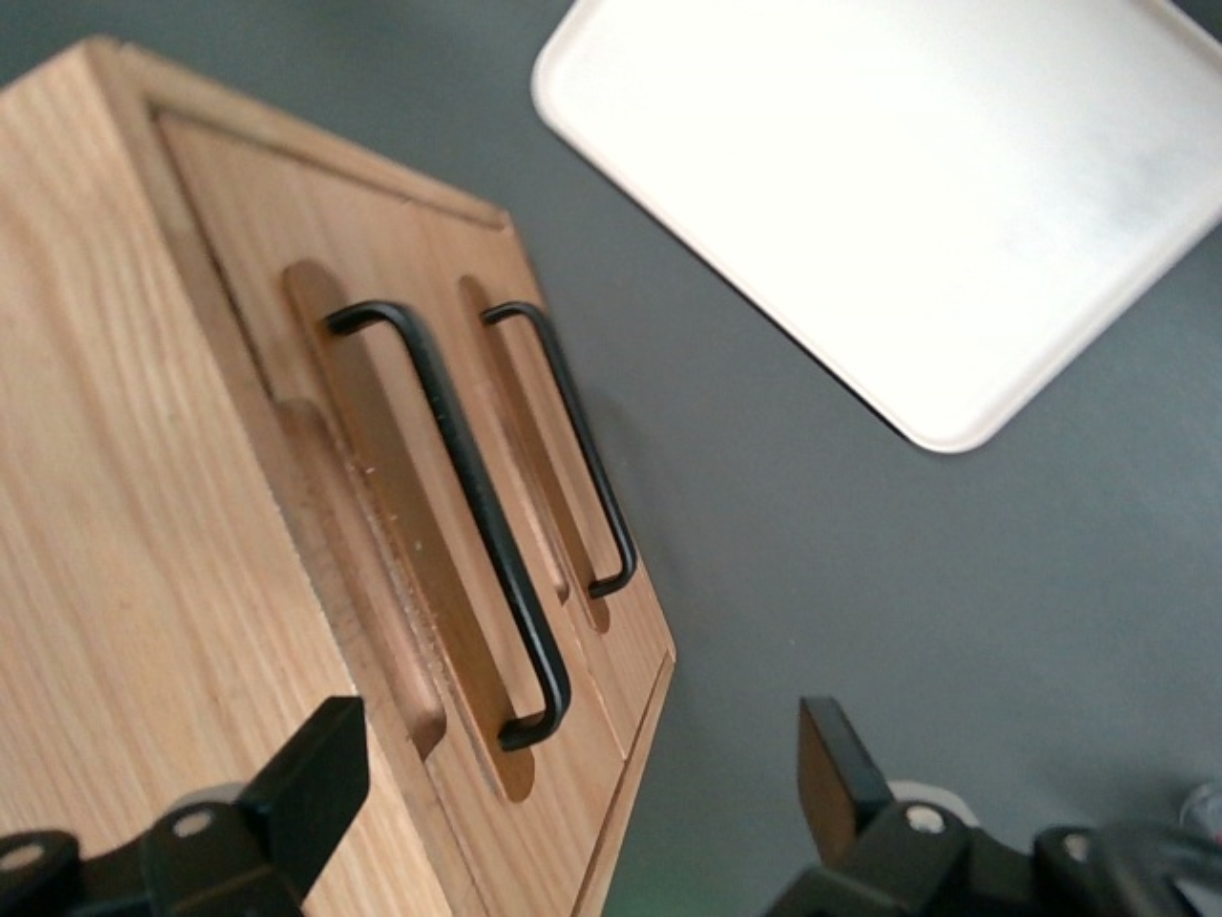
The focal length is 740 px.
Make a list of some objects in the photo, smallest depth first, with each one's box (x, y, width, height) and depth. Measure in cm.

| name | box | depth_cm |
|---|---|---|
| wooden cabinet | [0, 40, 674, 875] | 20.9 |
| white tray | [533, 0, 689, 451] | 45.7 |

